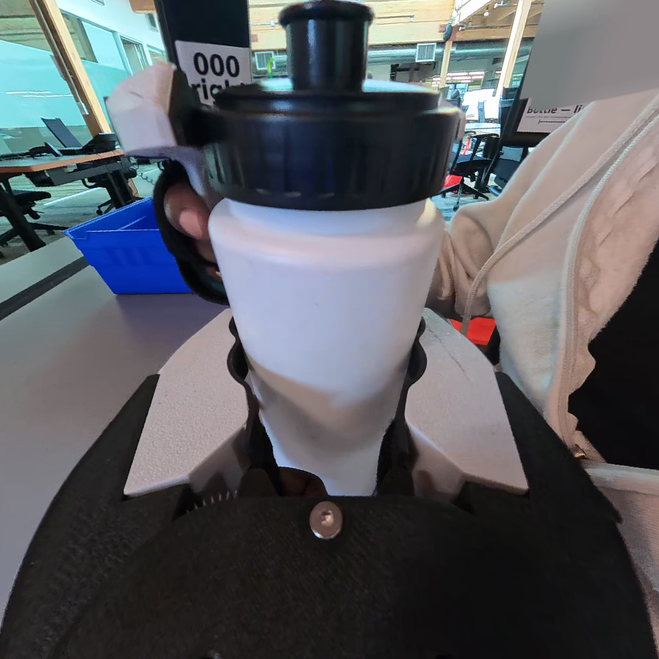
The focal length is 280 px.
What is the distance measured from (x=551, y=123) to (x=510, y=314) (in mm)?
589

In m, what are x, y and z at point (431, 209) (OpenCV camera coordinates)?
(0.027, -0.032, 0.074)

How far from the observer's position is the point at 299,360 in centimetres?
8.2

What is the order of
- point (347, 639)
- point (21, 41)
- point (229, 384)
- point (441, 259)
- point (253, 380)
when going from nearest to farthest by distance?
point (347, 639) < point (229, 384) < point (253, 380) < point (441, 259) < point (21, 41)

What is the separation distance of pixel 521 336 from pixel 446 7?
7.58 metres

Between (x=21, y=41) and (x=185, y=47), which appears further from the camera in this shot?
(x=21, y=41)

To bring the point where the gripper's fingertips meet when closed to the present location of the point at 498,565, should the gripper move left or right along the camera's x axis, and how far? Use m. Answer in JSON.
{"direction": "right", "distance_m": 0.027}

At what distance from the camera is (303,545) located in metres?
0.05

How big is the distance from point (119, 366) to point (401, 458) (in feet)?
1.11

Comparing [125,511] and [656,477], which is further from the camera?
[656,477]

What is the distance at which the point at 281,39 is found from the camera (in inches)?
190.63

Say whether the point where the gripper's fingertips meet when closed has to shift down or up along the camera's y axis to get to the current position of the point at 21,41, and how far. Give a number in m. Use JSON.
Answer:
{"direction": "up", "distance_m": 3.889}

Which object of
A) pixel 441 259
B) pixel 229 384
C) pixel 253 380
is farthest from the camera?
pixel 441 259

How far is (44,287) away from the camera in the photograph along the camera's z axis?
1.534 feet

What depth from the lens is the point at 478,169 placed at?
3286mm

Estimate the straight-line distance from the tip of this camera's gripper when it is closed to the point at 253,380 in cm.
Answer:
5.5

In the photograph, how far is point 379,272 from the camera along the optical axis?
0.211 ft

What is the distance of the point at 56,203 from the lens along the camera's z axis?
13.445 feet

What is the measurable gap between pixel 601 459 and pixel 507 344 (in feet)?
0.26

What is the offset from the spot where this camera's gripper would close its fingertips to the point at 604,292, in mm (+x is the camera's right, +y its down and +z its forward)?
(148, -10, 4)

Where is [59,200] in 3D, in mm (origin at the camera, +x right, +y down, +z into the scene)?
(-4154, -1986, 4260)

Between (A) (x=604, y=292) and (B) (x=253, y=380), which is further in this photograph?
(A) (x=604, y=292)

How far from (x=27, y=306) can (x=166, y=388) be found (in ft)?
1.74

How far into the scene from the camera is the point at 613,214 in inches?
5.80

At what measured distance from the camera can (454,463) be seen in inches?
2.44

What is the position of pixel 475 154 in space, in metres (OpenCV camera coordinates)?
(1.756, -2.101, 3.316)

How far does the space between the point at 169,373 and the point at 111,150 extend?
10.365 ft
